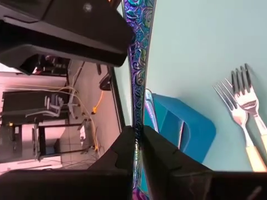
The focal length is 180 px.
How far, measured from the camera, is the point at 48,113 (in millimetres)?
3937

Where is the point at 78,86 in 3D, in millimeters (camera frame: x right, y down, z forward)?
(-1339, -316, 4256)

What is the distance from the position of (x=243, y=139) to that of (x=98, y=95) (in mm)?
2974

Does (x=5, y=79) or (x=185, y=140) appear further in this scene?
(x=5, y=79)

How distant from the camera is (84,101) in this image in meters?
3.819

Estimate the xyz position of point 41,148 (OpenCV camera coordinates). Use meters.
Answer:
(-1.807, 0.949, 3.400)

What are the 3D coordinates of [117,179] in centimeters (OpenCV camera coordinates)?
(-0.3, 1.5, 3.5)

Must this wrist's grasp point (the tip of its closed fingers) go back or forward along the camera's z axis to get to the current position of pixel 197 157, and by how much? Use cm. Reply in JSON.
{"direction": "forward", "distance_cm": 16.7}

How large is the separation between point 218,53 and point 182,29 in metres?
0.092

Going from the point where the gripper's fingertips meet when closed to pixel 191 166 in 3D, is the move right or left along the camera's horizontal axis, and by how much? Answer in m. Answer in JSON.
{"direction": "right", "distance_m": 0.018}

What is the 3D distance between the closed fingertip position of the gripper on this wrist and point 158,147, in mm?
34

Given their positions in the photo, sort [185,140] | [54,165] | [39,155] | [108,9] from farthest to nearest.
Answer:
[54,165] > [39,155] > [185,140] > [108,9]

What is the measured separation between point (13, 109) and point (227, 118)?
4320mm

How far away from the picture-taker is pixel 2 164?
3.387m

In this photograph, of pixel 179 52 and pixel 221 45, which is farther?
pixel 179 52

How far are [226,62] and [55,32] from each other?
25.4 centimetres

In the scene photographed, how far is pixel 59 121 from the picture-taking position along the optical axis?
13.449ft

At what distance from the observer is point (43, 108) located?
12.861ft

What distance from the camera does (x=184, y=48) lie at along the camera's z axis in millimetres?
332

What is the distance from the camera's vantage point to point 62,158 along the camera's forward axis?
388.6cm

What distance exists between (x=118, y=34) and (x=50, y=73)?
16.749 ft

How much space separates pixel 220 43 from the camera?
0.275 m

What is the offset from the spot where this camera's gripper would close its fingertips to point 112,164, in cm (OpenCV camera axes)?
(-0.9, 0.2, -4.9)

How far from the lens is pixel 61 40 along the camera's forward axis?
0.329 ft

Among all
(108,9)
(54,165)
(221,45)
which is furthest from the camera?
(54,165)

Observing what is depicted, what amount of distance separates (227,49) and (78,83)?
4.210 metres

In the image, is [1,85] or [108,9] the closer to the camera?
[108,9]
